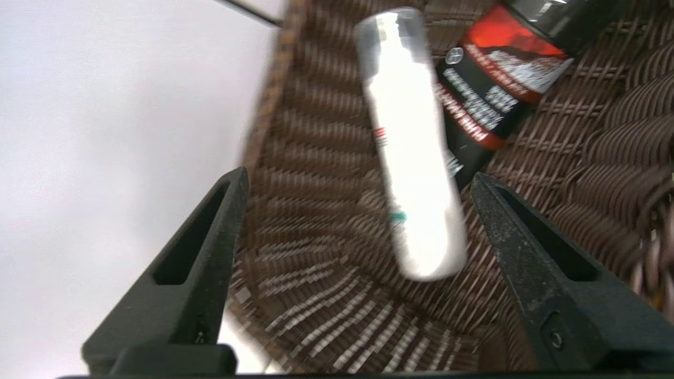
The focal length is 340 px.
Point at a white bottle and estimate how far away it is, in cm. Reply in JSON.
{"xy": [394, 56], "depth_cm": 18.6}
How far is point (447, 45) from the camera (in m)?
0.23
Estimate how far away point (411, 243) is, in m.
0.20
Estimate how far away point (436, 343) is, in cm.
21.5
